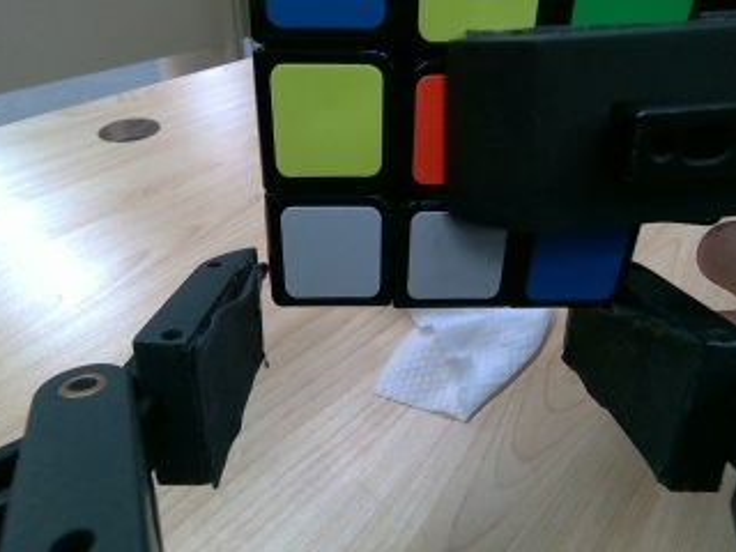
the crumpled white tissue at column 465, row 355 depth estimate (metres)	0.23
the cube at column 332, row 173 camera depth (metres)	0.07
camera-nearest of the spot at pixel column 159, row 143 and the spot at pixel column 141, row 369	spot at pixel column 141, row 369
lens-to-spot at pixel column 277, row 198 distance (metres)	0.07
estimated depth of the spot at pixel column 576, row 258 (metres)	0.08
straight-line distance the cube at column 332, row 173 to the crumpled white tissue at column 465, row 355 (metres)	0.17
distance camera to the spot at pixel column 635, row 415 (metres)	0.08
